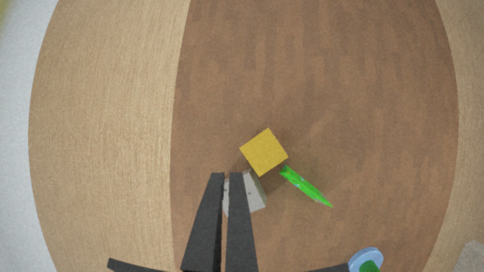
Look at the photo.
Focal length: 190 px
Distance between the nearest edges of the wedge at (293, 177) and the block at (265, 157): 0.016 metres
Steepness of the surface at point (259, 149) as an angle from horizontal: 0°
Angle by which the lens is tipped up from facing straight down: 10°
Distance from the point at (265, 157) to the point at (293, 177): 0.054 metres
